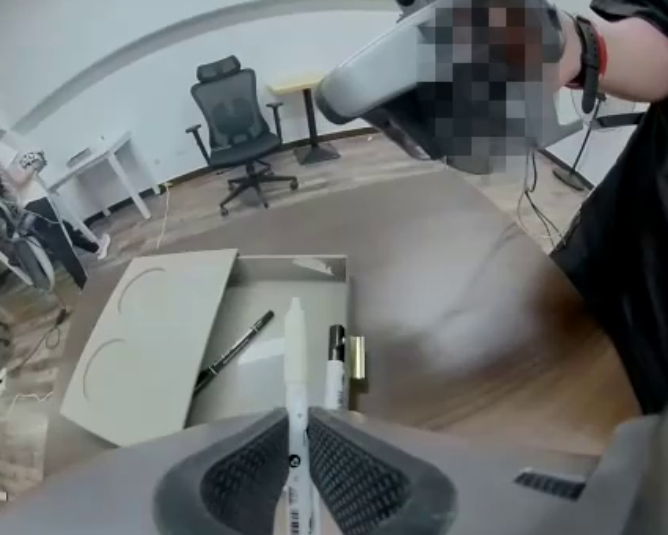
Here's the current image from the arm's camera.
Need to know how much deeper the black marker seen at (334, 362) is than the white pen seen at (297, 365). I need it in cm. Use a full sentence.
From the viewpoint, the black marker seen at (334, 362) is farther than the white pen seen at (297, 365) by approximately 8.6 cm.
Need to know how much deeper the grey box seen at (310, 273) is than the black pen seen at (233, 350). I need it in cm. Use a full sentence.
From the viewpoint, the grey box seen at (310, 273) is farther than the black pen seen at (233, 350) by approximately 6.0 cm.
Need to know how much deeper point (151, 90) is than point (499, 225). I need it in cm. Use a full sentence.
From the viewpoint, point (151, 90) is farther than point (499, 225) by approximately 108.5 cm.
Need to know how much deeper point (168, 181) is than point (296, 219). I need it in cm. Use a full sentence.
From the viewpoint, point (168, 181) is farther than point (296, 219) by approximately 168.6 cm.
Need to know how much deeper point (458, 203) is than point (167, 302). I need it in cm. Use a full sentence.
From the viewpoint, point (458, 203) is farther than point (167, 302) by approximately 18.0 cm.
